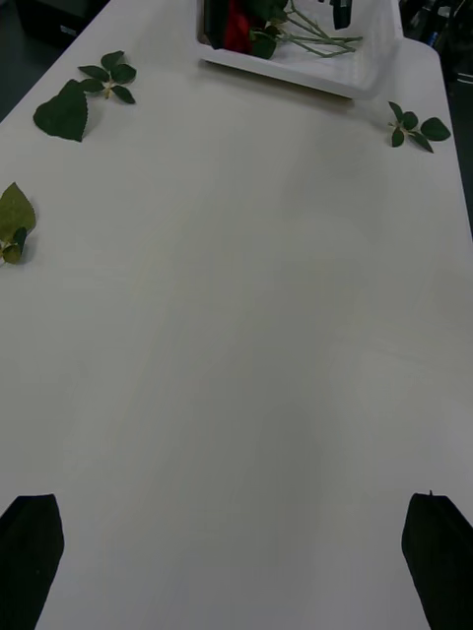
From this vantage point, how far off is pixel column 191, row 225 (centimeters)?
51.4 cm
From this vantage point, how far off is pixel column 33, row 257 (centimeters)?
45.1 cm
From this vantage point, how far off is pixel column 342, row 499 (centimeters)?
37.1 cm
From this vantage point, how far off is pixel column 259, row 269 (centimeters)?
49.6 cm
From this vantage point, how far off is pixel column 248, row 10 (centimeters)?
68.2 cm
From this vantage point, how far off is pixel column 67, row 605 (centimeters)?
29.9 cm
